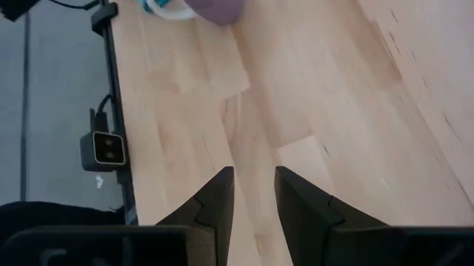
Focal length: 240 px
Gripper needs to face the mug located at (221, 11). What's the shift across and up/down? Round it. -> left: 1 in; up: 4 in
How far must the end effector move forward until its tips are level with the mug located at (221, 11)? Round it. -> about 9 in
